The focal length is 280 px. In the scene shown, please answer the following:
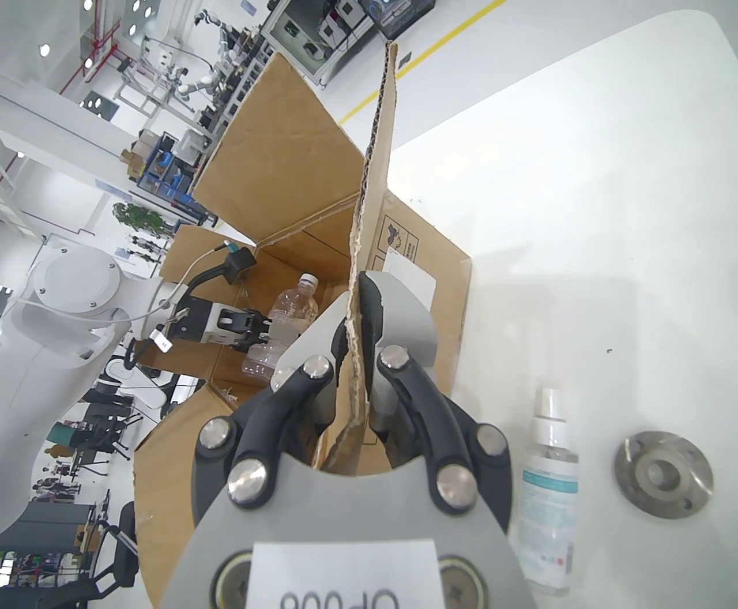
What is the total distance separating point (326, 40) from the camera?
9.149 ft

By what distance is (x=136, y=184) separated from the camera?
16.032 ft

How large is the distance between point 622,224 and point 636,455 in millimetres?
192

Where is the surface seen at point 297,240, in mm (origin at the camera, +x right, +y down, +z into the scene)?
(-89, -79, 394)

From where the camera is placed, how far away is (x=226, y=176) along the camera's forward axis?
12.90 inches

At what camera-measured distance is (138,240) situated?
5.760 metres

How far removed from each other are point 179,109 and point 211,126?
88.0 cm

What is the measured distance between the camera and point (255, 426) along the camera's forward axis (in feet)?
0.211

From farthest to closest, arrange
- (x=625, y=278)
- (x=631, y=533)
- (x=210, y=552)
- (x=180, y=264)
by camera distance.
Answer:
(x=180, y=264), (x=625, y=278), (x=631, y=533), (x=210, y=552)

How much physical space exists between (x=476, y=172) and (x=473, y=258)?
135 mm

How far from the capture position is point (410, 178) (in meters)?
0.481

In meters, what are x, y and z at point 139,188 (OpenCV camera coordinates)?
(-4.023, -1.989, 4.916)

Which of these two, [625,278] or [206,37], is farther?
[206,37]

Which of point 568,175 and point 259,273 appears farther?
point 259,273

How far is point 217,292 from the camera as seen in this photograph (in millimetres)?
420

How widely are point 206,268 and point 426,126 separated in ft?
5.304

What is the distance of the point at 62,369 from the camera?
269 mm

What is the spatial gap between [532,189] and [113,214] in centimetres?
746.6

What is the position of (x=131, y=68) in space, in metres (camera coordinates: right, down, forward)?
(-3.887, -3.913, 4.341)

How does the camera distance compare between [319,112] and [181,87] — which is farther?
[181,87]

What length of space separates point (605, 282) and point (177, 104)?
21.575 feet

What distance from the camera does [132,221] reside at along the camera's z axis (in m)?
5.417

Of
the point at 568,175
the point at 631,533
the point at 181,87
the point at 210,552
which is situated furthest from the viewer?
the point at 181,87
